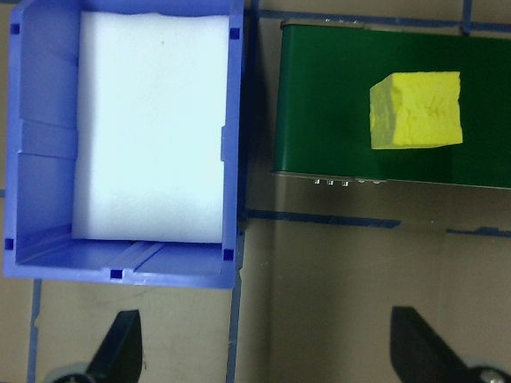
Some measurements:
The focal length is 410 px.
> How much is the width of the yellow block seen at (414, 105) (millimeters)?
about 78 millimeters
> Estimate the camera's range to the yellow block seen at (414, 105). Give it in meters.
about 0.334 meters
